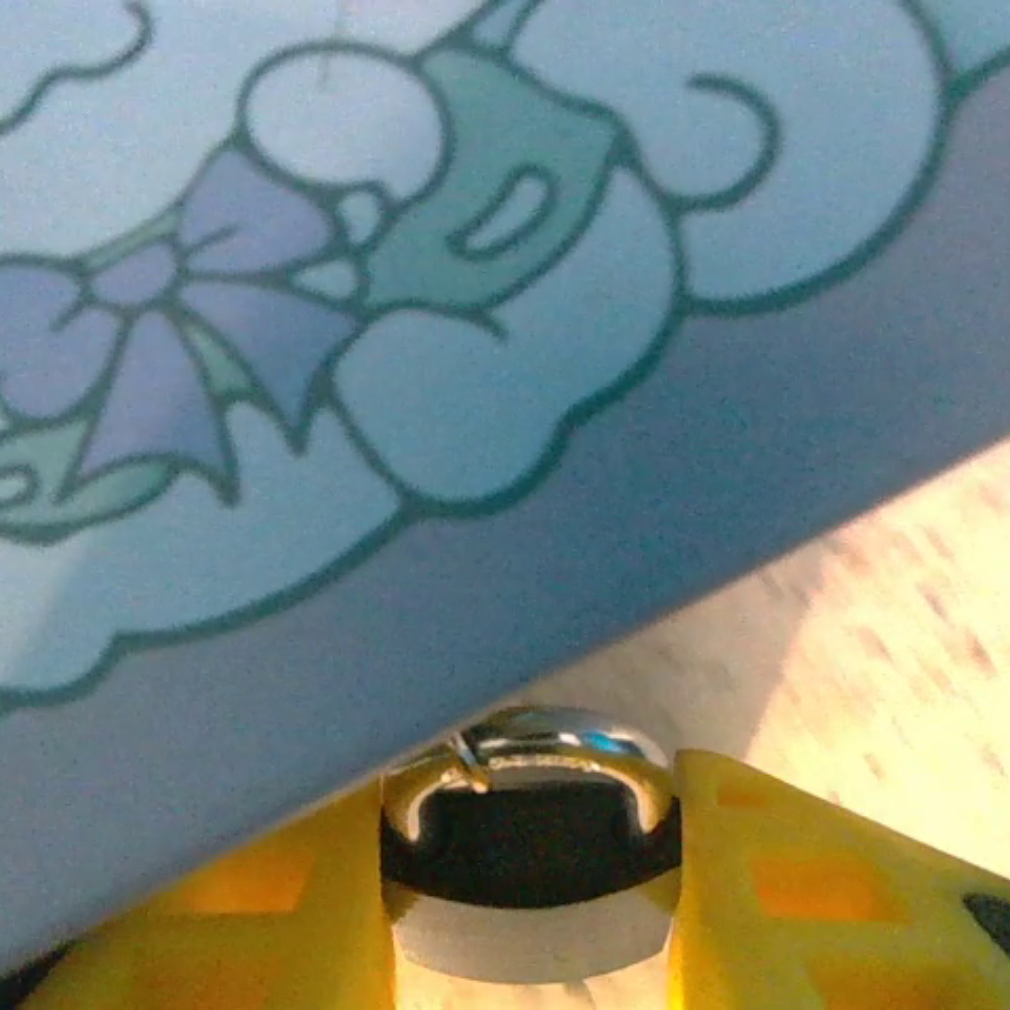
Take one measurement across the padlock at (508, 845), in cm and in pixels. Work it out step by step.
Actual size ≈ 2.6 cm
Edge pixels: (381, 845), (680, 845)
Size in the image = 680 − 381 = 299 px
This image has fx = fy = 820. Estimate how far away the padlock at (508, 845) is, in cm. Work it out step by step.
Depth = focal length × actual size ÷ size in the image = 820 × 2.6 ÷ 299 = 7.1 cm
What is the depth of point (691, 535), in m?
0.04
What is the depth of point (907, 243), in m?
0.04
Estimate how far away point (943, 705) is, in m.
0.11
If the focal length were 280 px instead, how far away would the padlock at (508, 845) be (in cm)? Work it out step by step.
Depth = focal length × actual size ÷ size in the image = 280 × 2.6 ÷ 299 = 2.4 cm
